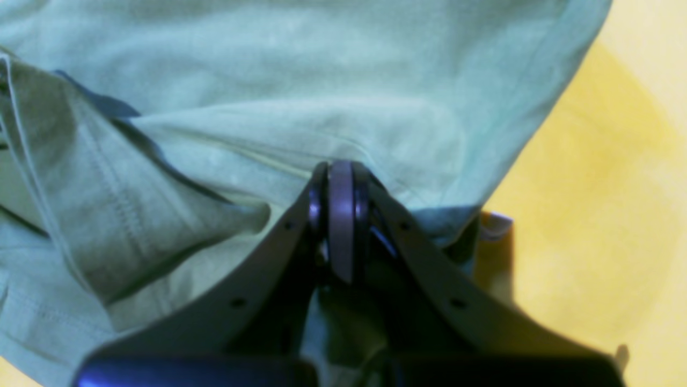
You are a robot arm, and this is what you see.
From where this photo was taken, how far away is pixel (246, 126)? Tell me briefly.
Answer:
Maybe 12.3 cm.
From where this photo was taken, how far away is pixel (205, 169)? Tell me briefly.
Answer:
Maybe 12.4 cm.
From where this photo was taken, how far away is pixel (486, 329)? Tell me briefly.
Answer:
Maybe 5.2 cm.
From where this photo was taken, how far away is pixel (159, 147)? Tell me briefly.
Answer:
Maybe 12.8 cm.
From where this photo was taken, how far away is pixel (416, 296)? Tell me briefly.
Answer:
Maybe 6.6 cm.
